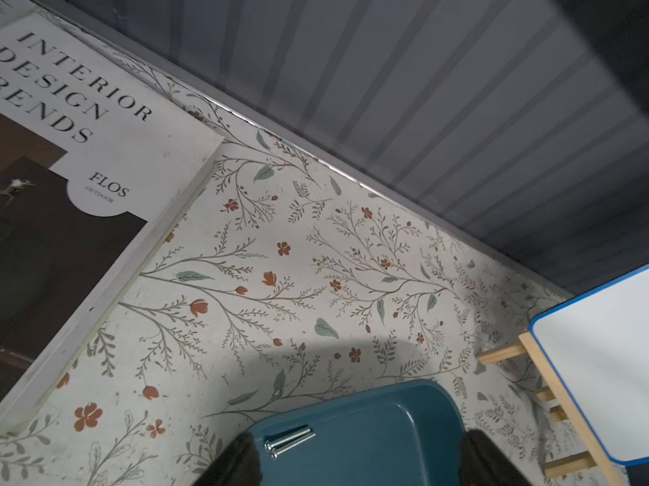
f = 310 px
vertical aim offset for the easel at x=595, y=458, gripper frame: 0.279 m down
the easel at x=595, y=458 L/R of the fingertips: right
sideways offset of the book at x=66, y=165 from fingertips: 0.217 m to the left
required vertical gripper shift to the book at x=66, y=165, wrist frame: 0.052 m up
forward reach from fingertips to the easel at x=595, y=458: 0.181 m
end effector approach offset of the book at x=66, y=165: 0.178 m
